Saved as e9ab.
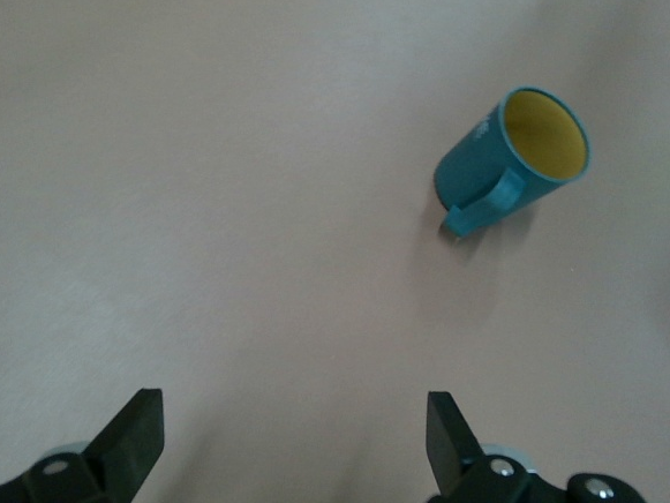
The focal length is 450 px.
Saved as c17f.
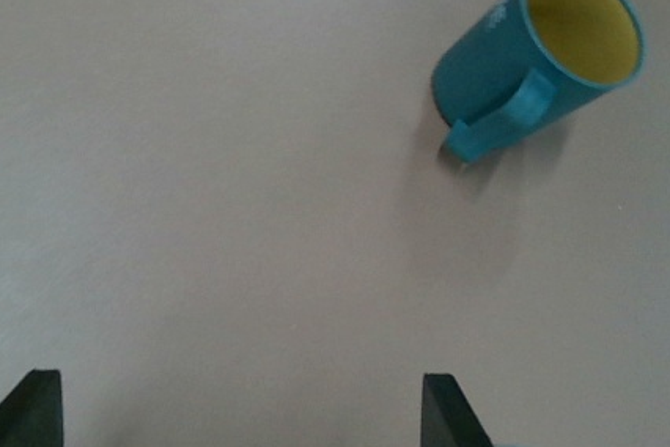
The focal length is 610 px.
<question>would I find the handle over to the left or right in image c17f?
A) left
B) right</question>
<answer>B)</answer>
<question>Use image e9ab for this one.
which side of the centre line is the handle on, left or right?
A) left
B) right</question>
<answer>B)</answer>
